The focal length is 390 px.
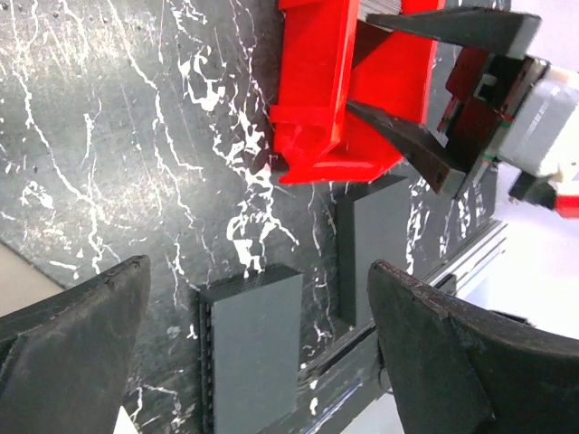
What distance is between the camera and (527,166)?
19.8cm

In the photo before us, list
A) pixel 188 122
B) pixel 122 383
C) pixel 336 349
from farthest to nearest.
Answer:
1. pixel 336 349
2. pixel 188 122
3. pixel 122 383

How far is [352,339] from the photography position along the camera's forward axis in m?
0.515

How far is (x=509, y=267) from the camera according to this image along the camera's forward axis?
0.796 m

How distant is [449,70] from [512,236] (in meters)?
0.402

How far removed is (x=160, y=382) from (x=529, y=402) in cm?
31.9

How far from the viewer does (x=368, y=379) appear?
1.842 ft

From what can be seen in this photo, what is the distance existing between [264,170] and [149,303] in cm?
14.8

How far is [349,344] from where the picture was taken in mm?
514

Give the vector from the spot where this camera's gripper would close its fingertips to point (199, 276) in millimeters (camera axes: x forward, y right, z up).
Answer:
(177, -64, -31)

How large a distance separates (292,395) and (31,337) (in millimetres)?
378

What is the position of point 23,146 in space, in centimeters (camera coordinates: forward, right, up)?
(22.0, -15.7, 4.2)

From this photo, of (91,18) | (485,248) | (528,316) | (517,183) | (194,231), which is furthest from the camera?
(528,316)

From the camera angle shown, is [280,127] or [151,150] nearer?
[151,150]

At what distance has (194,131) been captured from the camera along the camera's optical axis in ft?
0.962

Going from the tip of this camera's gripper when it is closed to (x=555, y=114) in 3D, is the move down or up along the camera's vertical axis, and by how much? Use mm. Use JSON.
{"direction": "up", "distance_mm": 66}

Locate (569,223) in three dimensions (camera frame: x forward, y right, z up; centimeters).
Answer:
(68.6, 47.2, -1.2)

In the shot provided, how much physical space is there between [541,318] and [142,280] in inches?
34.29

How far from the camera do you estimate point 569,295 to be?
73.6 cm

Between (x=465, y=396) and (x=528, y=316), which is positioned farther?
(x=528, y=316)

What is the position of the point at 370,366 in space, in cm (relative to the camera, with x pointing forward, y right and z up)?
(55.9, 11.4, -21.2)

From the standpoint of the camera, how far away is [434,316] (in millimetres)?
96

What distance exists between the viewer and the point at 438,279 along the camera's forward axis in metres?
0.636

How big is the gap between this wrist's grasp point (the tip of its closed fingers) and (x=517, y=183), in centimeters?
14.6

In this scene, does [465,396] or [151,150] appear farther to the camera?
[151,150]

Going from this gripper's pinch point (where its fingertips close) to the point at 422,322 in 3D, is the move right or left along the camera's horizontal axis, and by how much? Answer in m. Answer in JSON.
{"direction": "right", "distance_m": 0.047}

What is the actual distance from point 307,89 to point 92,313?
24.7 cm
